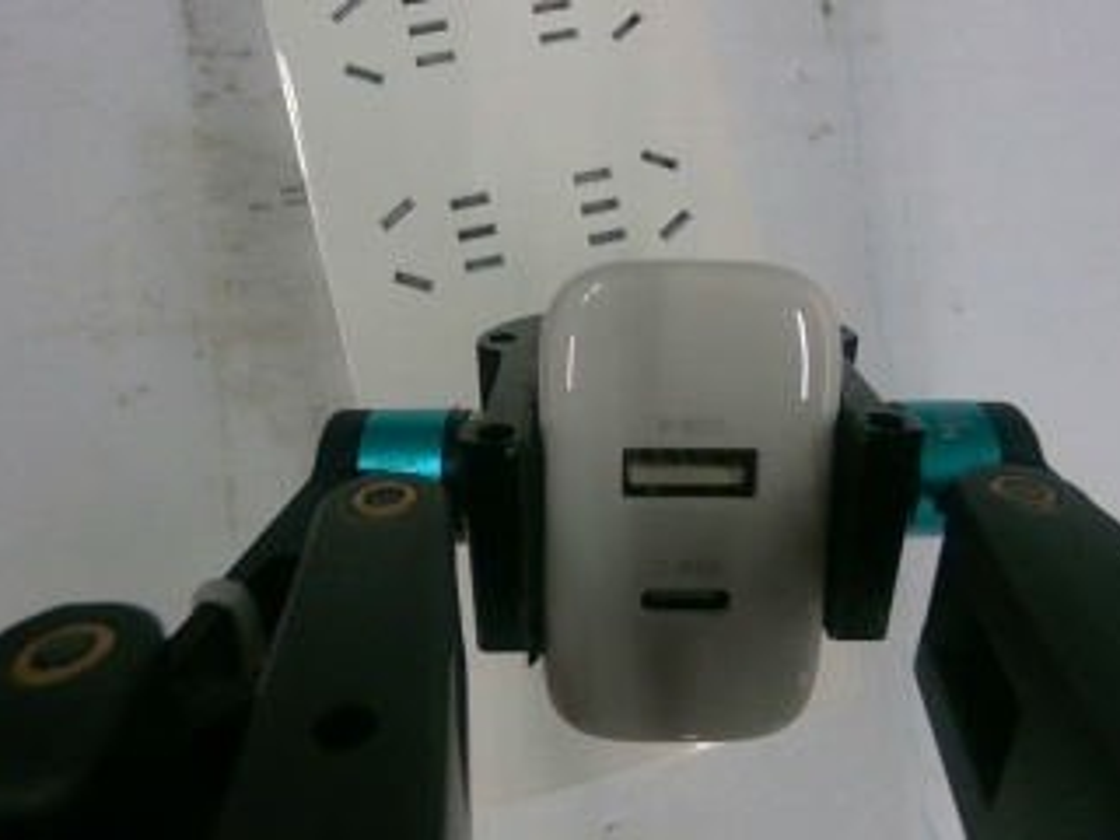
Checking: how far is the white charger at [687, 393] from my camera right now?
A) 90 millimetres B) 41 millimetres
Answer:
A)
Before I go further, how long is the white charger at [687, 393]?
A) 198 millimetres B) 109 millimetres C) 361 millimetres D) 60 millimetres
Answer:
D)
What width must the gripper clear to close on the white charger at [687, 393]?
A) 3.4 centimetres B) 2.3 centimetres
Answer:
A)
